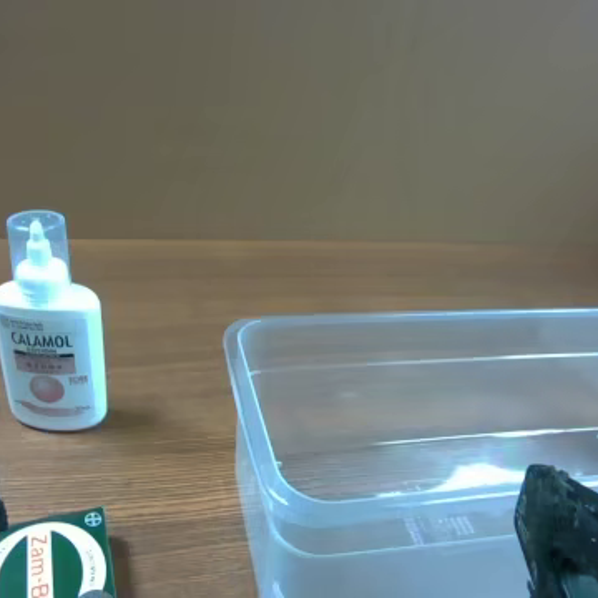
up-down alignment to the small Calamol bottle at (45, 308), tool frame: 2.4 inches down.
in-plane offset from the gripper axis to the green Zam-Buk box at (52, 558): 3.6 inches to the left / 5.3 inches down.
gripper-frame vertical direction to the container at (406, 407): Down.
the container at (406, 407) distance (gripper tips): 10.7 inches.
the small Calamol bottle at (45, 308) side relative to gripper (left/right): Left.
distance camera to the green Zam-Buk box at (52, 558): 9.3 inches.
